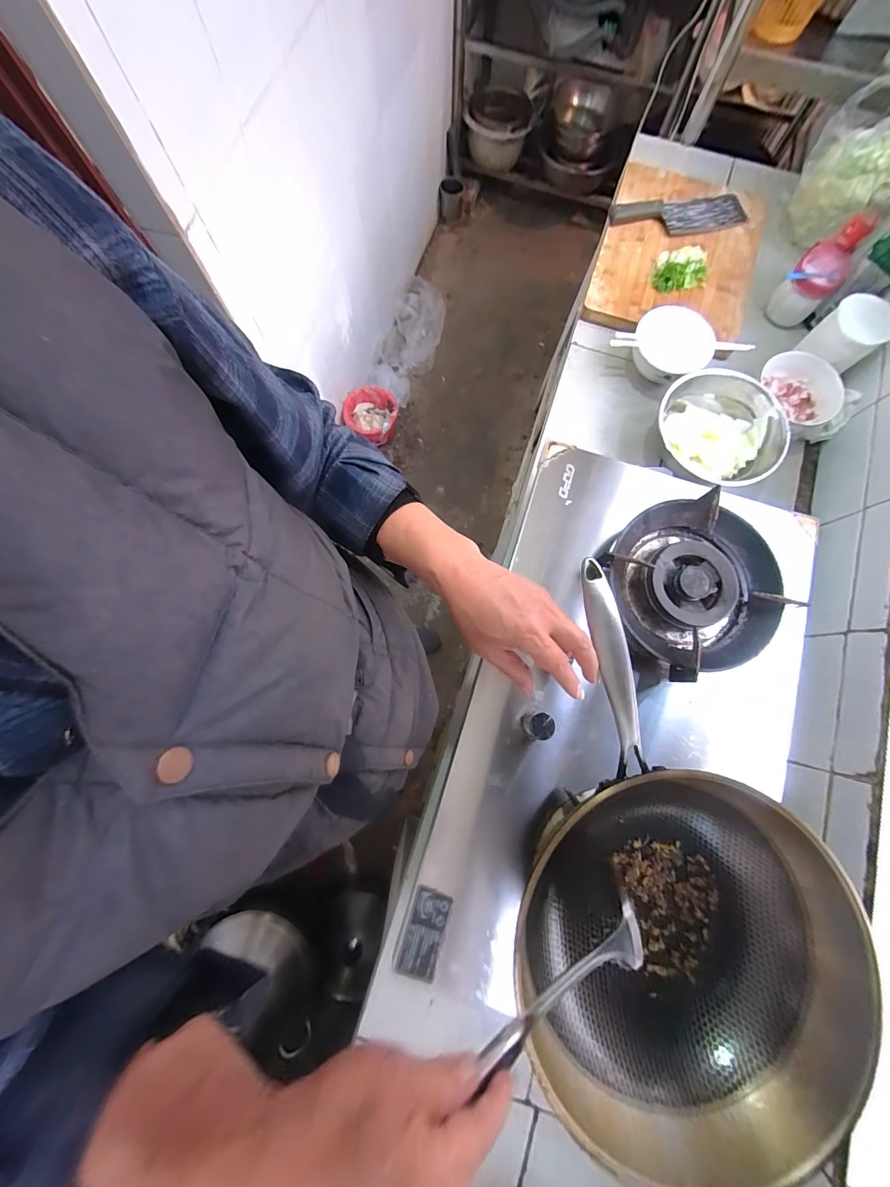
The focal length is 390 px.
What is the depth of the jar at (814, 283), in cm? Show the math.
Edge pixels: (839, 248), (776, 326)
True size ≈ 18.7 cm
Size in the image = sqrt((839 - 776)^2 + (326 - 248)^2) = 100 px
Distance from the camera = focal length * true size / size in the image = 390 * 18.7 / 100 = 72.9 cm
